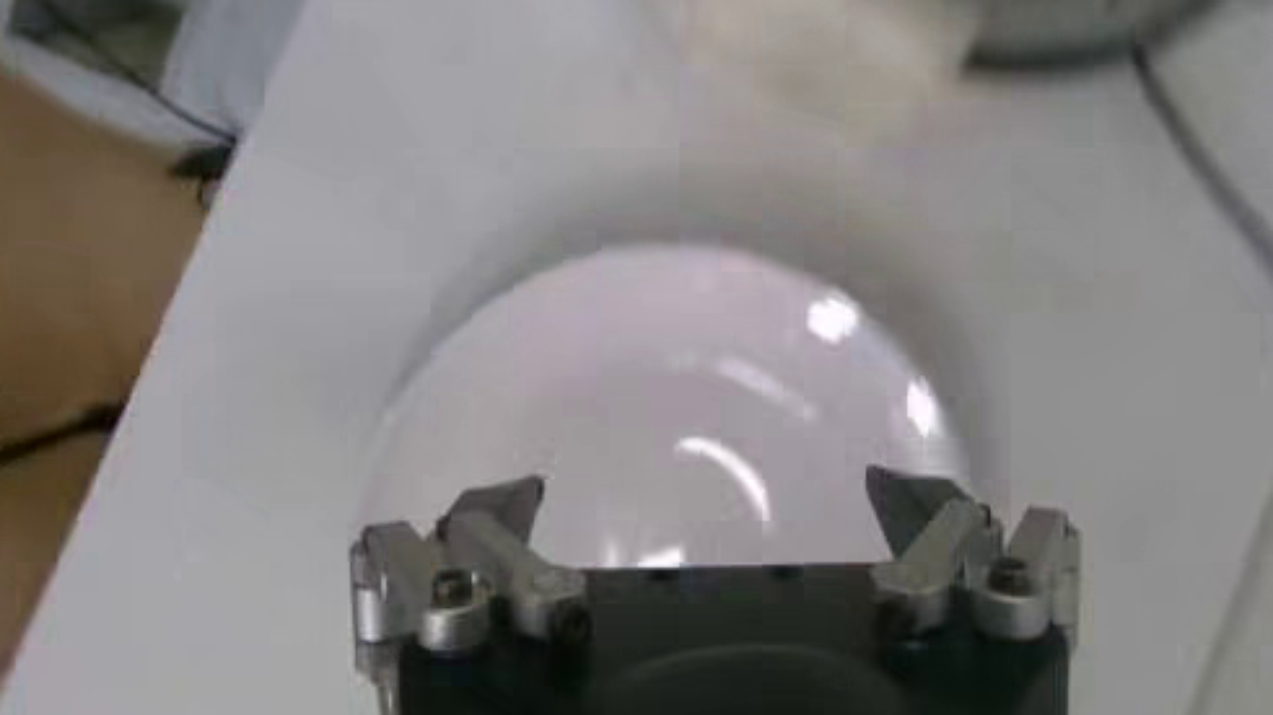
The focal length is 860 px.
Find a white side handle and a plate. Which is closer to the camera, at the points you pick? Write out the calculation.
White side handle: pixel (833, 9), depth ≈ 25.4 cm
Plate: pixel (631, 400), depth ≈ 44.2 cm
Depths: 25.4 < 44.2
Answer: white side handle
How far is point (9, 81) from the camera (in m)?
1.11
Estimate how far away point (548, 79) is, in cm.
44.5
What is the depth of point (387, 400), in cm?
43.6
